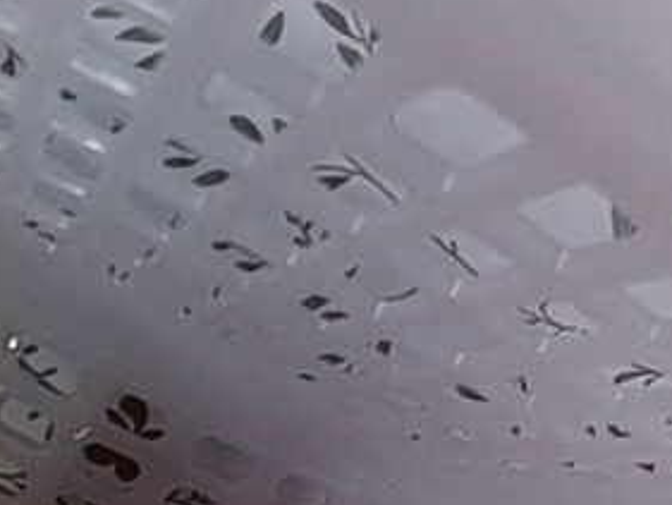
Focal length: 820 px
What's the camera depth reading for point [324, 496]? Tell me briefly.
Roughly 140 millimeters.
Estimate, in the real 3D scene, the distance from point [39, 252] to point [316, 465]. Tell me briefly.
The distance is about 60 millimeters.
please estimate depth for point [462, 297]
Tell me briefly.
Estimated at 147 millimeters.
